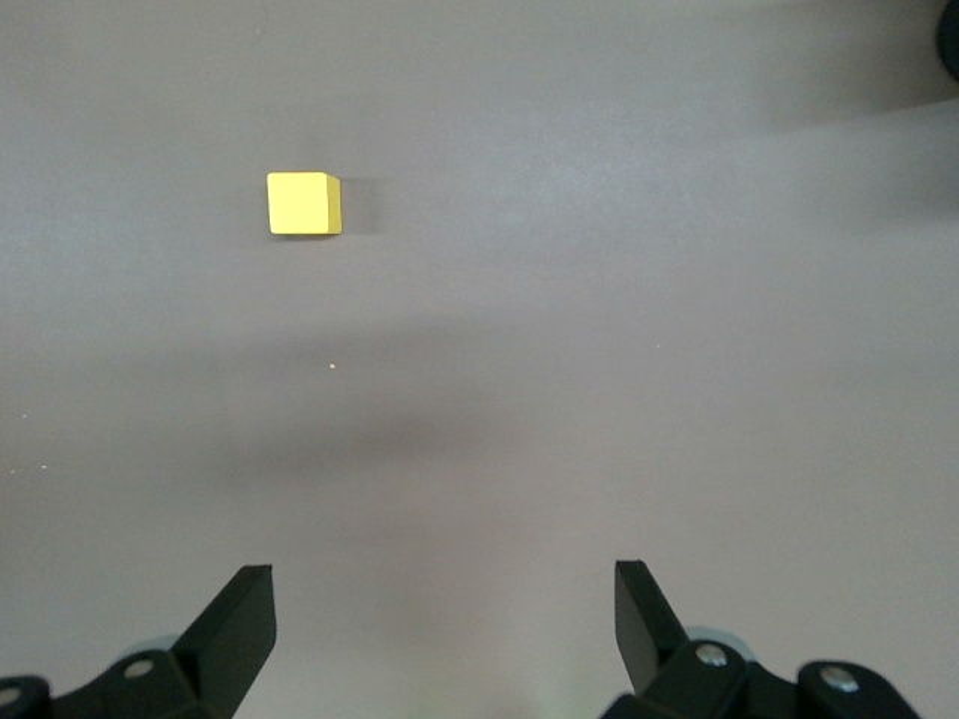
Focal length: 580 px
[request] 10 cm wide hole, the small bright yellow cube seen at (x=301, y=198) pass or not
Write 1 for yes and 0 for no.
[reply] 1
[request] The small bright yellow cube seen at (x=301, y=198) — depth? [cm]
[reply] 48
